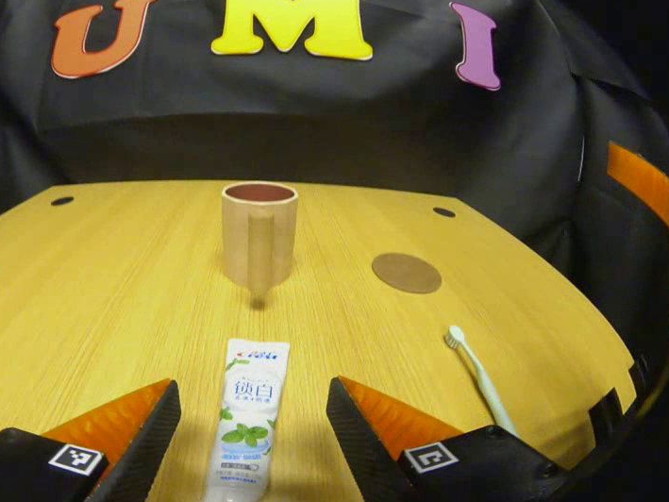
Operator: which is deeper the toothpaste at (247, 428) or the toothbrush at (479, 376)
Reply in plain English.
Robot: The toothbrush sits farther back.
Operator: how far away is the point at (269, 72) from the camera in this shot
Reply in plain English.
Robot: The depth is 484 mm.
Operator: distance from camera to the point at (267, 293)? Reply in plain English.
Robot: About 282 mm from the camera.
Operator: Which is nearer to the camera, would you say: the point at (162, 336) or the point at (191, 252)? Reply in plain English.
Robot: The closer one is the point at (162, 336).
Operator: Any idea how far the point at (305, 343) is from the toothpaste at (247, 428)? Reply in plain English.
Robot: About 98 mm apart.
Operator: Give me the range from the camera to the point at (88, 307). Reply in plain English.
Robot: 204 mm, roughly.
